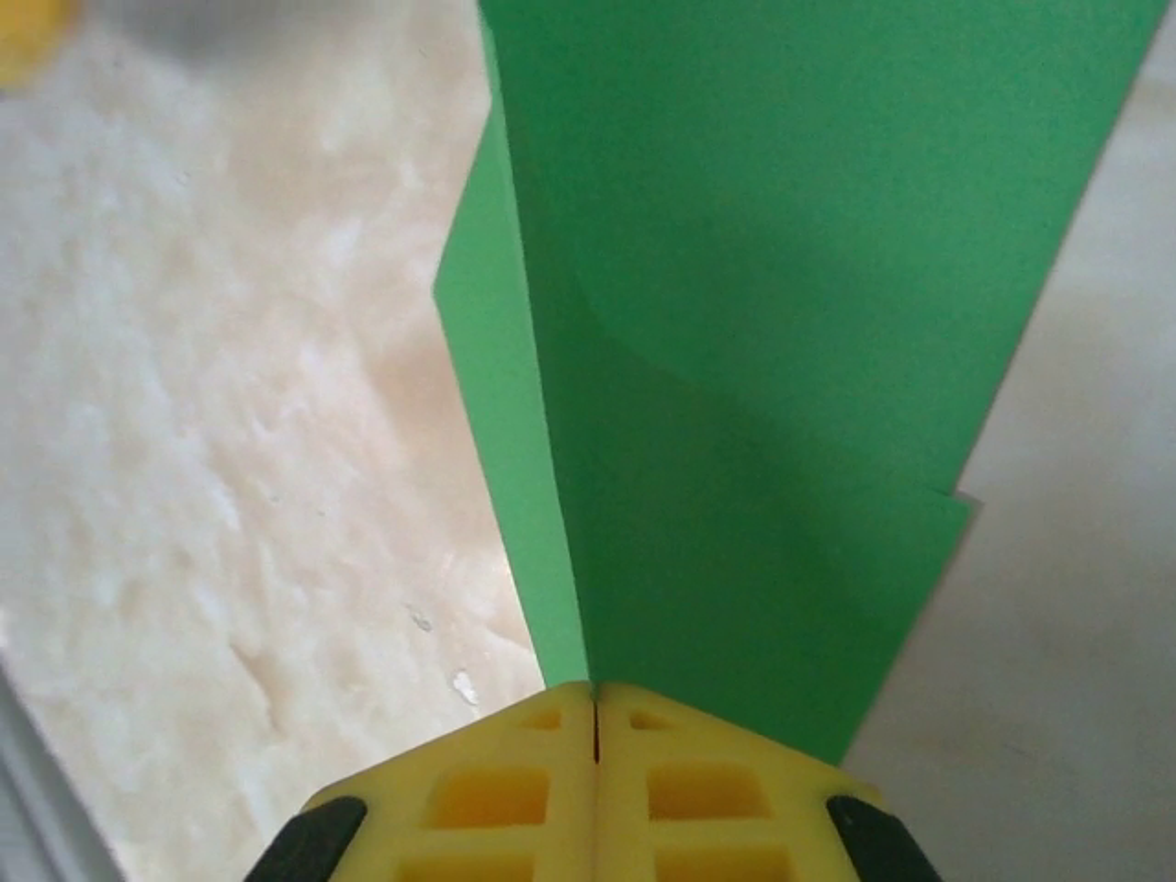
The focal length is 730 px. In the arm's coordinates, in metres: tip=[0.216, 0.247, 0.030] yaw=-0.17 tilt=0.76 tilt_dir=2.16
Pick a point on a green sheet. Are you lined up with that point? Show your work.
Green sheet: pixel (757, 237)
Where the gripper would land, going straight down: (649, 695)
Offset right in the picture ≈ 0.018 m
Offset up in the picture ≈ 0.065 m
Picture right, in the arm's axes = (cos(yaw), sin(yaw)) = (cos(-0.17), sin(-0.17)) = (0.986, -0.169)
Picture up, in the arm's axes = (-sin(yaw), cos(yaw)) = (0.169, 0.986)
Move = offset right × picture right + offset up × picture up = 0.018 × (0.986, -0.169) + 0.065 × (0.169, 0.986) = (0.029, 0.061) m
New position = tip + move = (0.216, 0.247) + (0.029, 0.061) = (0.245, 0.308) m
Distance to move = √(0.029² + 0.061²) = 0.068 m
Lined up (within 0.02 m)? 0.068 ≥ 0.02, so no
